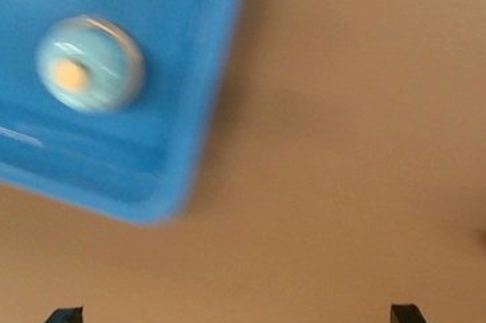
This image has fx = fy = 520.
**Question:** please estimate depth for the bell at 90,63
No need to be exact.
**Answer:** 34 cm

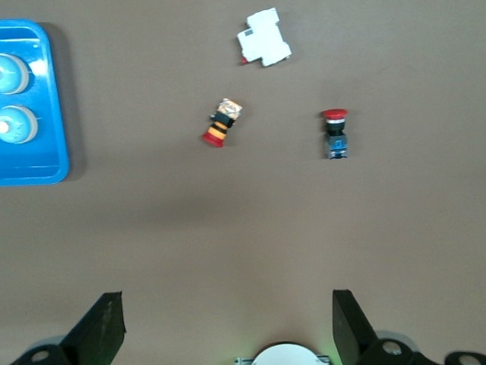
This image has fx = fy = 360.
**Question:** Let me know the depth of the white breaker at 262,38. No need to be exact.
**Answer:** 54 cm

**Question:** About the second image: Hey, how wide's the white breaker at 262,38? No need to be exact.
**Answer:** 6 cm

